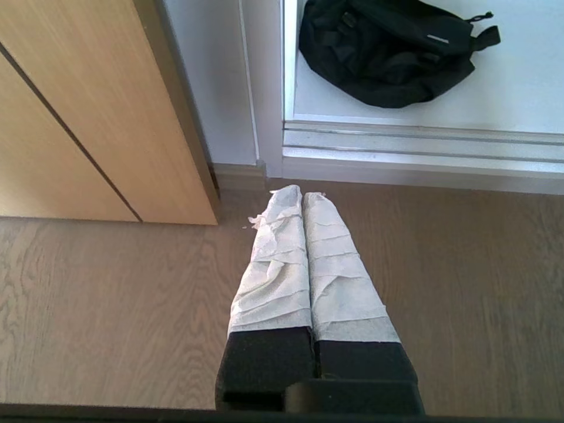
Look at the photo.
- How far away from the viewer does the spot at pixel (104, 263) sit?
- Looks like 73.6 centimetres.
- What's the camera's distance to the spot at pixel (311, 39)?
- Its depth is about 80.2 centimetres.
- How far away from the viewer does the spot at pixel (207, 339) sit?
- 68.1 centimetres or so.
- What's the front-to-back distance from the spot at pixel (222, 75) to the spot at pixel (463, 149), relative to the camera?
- Looks like 23.4 centimetres.
